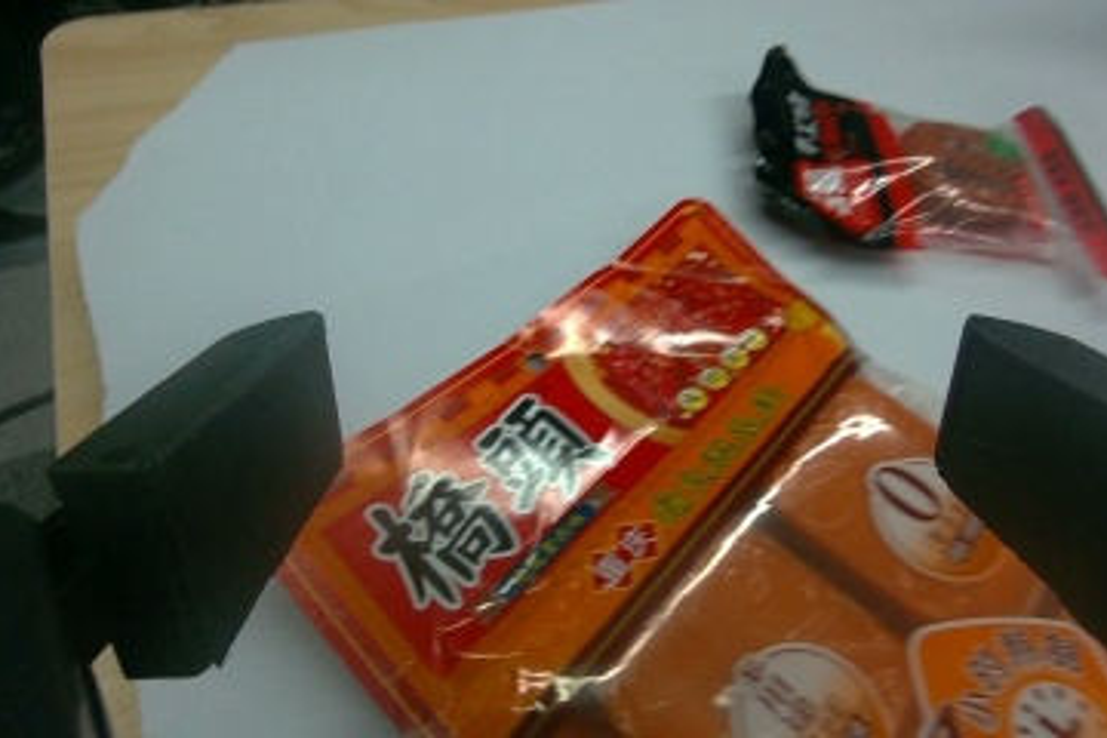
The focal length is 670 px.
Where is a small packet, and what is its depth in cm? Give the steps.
Pixel: (902, 179)
Edge pixels: (754, 131), (1105, 213)
Size in pixels = √((1105 − 754)² + (213 − 131)²) = 360 px
Real size ≈ 15.1 cm
Depth = focal length × real size / size in pixels = 670 × 15.1 / 360 = 28.1 cm
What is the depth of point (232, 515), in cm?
6.9
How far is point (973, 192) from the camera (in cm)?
27.3
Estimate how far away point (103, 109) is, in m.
0.288
